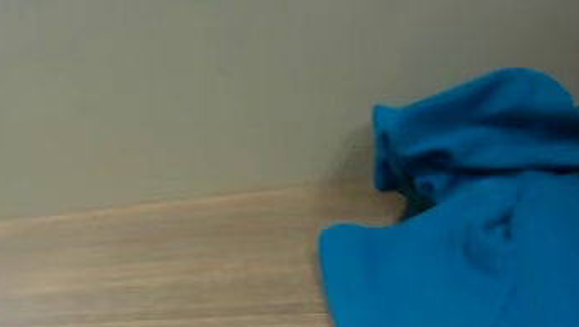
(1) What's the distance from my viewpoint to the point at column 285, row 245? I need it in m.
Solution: Around 0.509 m.
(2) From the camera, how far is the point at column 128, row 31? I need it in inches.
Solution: Close to 21.9 in.
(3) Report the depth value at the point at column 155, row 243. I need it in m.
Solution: That's 0.539 m.
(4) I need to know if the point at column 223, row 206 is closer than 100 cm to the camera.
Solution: yes
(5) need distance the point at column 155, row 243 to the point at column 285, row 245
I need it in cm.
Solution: approx 13.4 cm
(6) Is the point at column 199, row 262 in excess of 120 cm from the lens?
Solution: no
